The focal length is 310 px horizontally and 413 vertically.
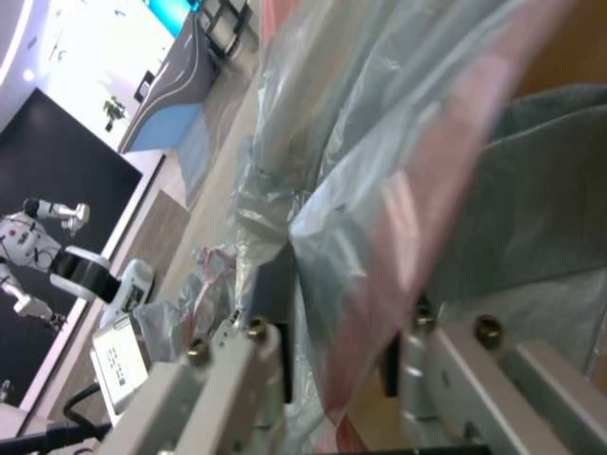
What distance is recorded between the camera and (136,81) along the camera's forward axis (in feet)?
14.378

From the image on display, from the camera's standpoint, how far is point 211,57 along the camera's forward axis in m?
4.713

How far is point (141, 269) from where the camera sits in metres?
2.260

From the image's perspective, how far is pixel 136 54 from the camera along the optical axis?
4344 mm

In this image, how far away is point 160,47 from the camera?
14.771 ft

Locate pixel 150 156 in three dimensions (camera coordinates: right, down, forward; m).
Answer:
(-2.303, -0.817, 4.594)

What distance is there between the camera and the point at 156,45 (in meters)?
4.468

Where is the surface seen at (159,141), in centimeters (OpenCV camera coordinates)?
(-216.5, -98.6, 458.5)

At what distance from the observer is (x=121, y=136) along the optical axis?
14.334 ft

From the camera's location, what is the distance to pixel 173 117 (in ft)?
14.934

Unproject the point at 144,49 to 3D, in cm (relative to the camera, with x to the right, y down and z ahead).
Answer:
(-230.2, -194.1, 439.3)

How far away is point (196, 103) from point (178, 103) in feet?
0.826

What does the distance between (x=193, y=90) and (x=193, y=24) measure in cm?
70.5

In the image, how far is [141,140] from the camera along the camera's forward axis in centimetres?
449.6
